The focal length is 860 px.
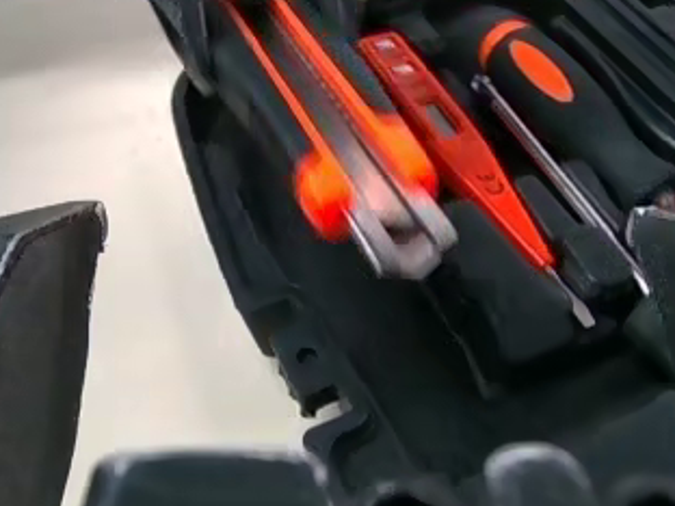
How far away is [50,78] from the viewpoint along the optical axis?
31.0cm

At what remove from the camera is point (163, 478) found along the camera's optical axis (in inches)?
2.02

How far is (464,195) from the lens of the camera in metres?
0.239

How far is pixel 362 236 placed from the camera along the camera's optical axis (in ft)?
0.604

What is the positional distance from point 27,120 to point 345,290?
139 mm

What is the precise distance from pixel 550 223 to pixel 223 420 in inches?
3.93

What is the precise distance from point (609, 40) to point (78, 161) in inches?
6.87

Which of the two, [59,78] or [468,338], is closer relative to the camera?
[468,338]

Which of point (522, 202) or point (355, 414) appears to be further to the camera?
point (522, 202)

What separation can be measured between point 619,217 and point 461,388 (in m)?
0.063

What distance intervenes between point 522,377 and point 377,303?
1.70 inches

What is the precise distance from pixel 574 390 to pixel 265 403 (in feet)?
0.251

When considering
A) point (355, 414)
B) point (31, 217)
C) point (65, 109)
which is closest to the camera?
point (31, 217)

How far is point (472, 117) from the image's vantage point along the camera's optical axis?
0.266 m

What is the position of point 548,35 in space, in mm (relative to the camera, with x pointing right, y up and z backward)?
(71, 73, -286)

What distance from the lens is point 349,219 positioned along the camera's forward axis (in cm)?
18.7

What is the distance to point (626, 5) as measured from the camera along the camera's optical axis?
0.906 feet

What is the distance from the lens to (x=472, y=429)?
20.9 centimetres

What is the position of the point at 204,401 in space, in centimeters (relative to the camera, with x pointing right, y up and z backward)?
(-3.4, -3.8, -22.3)

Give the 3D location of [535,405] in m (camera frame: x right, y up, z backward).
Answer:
(0.048, -0.036, -0.211)

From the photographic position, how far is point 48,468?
0.255 ft

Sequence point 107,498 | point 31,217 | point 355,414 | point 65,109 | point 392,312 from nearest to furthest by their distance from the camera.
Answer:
point 107,498 < point 31,217 < point 355,414 < point 392,312 < point 65,109

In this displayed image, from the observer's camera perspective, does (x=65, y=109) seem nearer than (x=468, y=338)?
No
